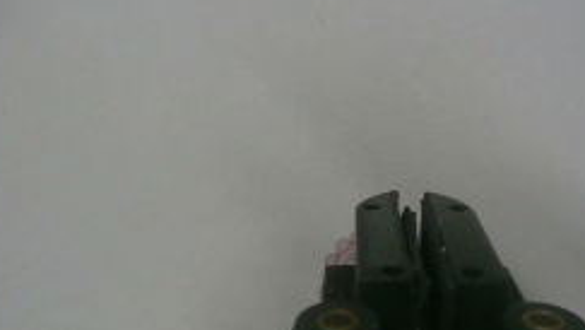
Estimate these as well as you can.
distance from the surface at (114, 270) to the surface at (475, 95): 11.2 cm.
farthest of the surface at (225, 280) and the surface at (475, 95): The surface at (475, 95).
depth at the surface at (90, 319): 13.0 cm.
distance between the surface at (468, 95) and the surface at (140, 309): 10.8 cm.
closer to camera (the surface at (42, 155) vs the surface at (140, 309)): The surface at (140, 309).
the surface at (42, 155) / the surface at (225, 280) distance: 6.8 cm.
